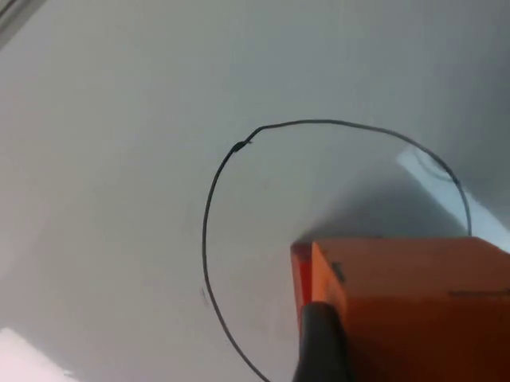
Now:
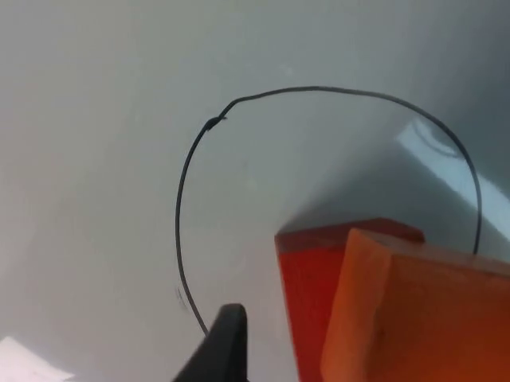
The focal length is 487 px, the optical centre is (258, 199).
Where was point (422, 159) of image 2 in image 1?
[421, 186]
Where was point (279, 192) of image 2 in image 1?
[295, 209]
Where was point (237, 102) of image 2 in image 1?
[262, 129]
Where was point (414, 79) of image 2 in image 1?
[417, 116]
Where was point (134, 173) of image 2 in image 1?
[169, 187]
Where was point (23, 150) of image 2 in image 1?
[73, 162]
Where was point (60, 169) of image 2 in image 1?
[105, 180]
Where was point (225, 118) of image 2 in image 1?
[250, 142]
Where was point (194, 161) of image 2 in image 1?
[221, 179]
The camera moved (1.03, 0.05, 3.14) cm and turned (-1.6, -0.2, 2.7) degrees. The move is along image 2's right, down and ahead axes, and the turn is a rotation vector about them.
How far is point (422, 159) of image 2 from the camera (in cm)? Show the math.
Same point in image 1: (421, 186)
Lens distortion: small
With the camera's turn undone = (421, 186) rotated by (1.6, 0.2, -2.7) degrees = (422, 165)
Shift in y = 165 - 159 = 6 px, too small to triangulate
Estimated depth ≈ 21.8 cm
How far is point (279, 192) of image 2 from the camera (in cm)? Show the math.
Same point in image 1: (295, 209)
Lens distortion: small
With the camera's turn undone = (295, 209) rotated by (1.6, 0.2, -2.7) degrees = (297, 194)
Shift in x = 297 - 279 = 18 px
Pixels from centre = 297 - 258 = 39 px
Depth = (focal length · move right - pixels from centre · move ahead) / shift = (487 · 1.03 - 39 · 3.14) / 18 = (501.61 - 122.46) / 18 = 379.15 / 18 = 21.1 cm
